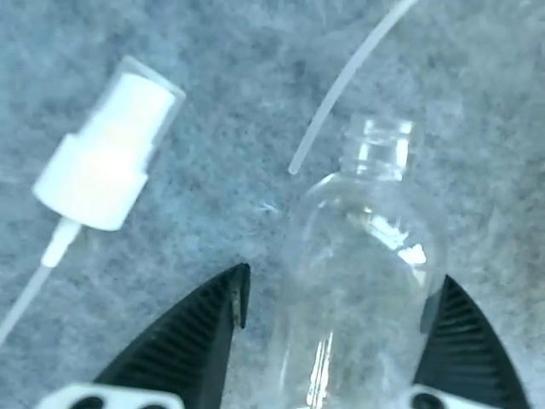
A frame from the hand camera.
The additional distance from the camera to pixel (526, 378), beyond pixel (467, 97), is 2.3 cm.
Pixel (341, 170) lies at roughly 11.8 cm from the camera.
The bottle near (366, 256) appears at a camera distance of 12.4 cm.
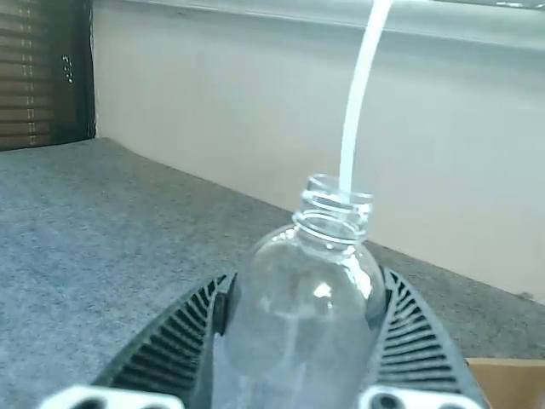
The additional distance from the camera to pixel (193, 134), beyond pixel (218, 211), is 9.7 cm.
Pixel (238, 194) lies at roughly 57.6 cm from the camera.
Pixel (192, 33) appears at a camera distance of 55.9 cm.
